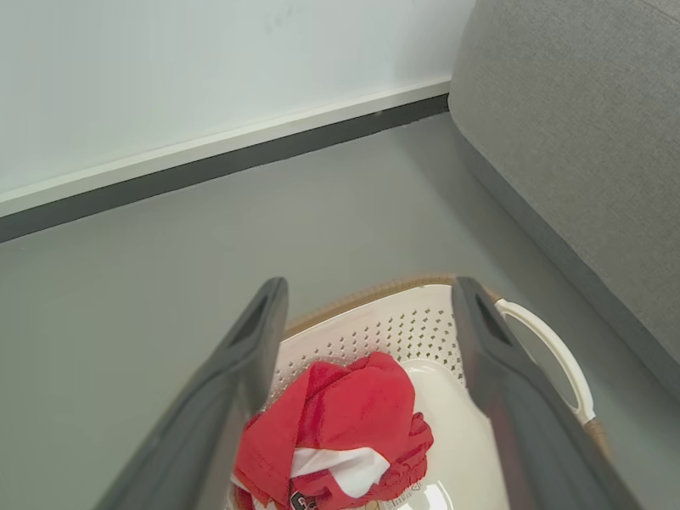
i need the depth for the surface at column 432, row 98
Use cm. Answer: The range from the camera to the surface at column 432, row 98 is 68.7 cm.
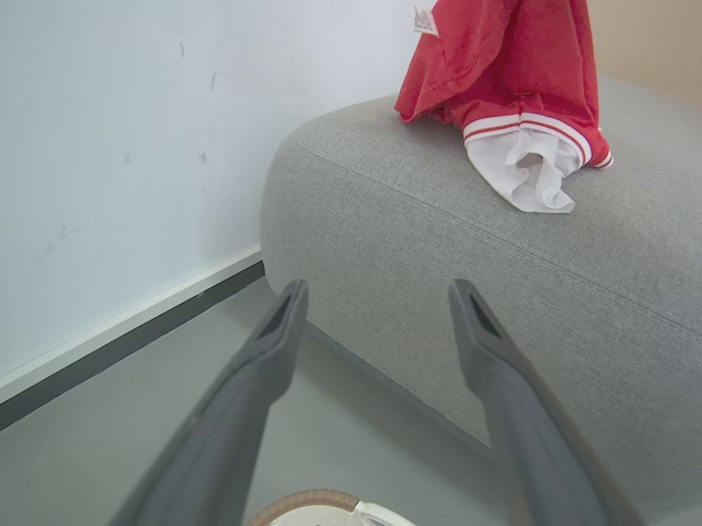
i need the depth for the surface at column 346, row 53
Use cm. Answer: The range from the camera to the surface at column 346, row 53 is 60.7 cm.
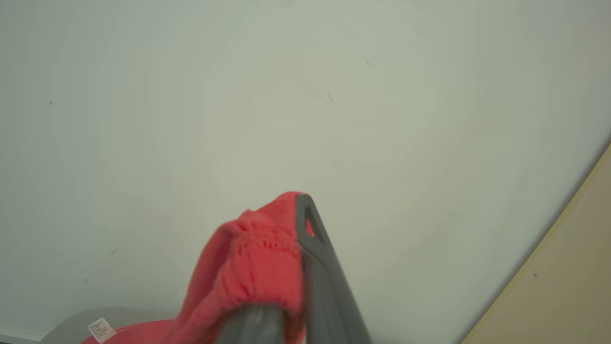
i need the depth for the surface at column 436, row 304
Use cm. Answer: The range from the camera to the surface at column 436, row 304 is 78.6 cm.
